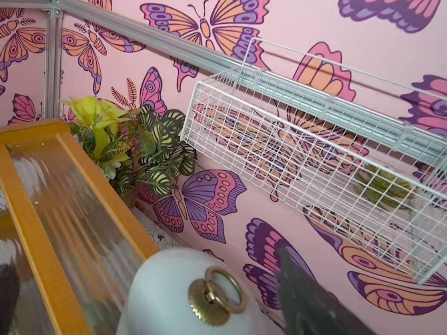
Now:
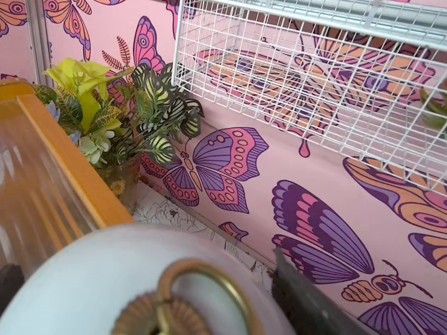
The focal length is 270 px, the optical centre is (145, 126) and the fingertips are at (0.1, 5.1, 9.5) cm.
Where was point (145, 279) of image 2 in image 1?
[197, 274]
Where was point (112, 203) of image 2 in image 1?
[140, 231]
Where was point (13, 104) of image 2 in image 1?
[54, 140]
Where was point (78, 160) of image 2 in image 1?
[111, 194]
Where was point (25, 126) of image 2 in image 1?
[66, 160]
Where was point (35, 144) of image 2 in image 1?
[76, 177]
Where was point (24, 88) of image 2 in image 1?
[62, 127]
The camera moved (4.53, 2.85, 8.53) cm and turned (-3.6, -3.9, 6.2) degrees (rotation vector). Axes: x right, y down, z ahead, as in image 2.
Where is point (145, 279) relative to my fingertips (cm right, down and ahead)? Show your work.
In image 1: (197, 274)
Lens distortion: small
With the camera's turn undone = (197, 274) rotated by (3.6, 3.9, -6.2) degrees = (229, 248)
Disparity in x = 229 - 145 = 84 px
Pixels from centre = 229 - 145 = 84 px
Depth = (focal length * move right - pixels from centre * move ahead) / disparity = (270 * 4.53 - 84 * 8.53) / 84 = (1223.1 - 716.52) / 84 = 506.58 / 84 = 6.0 cm
Right of the camera ≈ 0.0 cm
Down from the camera ≈ 3.2 cm
Offset = (right, down, depth) - fingertips = (0.0, 3.2, 6.0) - (0.1, 5.1, 9.5) = (-0.1, -1.9, -3.5) cm
Between the fingers? no
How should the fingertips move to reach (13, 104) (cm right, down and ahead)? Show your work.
In image 1: (54, 140)
Lens distortion: small
With the camera's turn undone = (54, 140) rotated by (3.6, 3.9, -6.2) degrees = (75, 131)
Disparity in x = 75 - 13 = 62 px
Pixels from centre = 75 - 145 = -70 px
Depth = (focal length * move right - pixels from centre * move ahead) / disparity = (270 * 4.53 - (-70) * 8.53) / 62 = (1223.1 - (-597.1)) / 62 = 1820.2 / 62 = 29.4 cm
Right of the camera ≈ -14.3 cm
Down from the camera ≈ -2.1 cm
Offset = (right, down, depth) - fingertips = (-14.3, -2.1, 29.4) - (0.1, 5.1, 9.5) = (-14.4, -7.2, 19.9) cm
Between the fingers? no
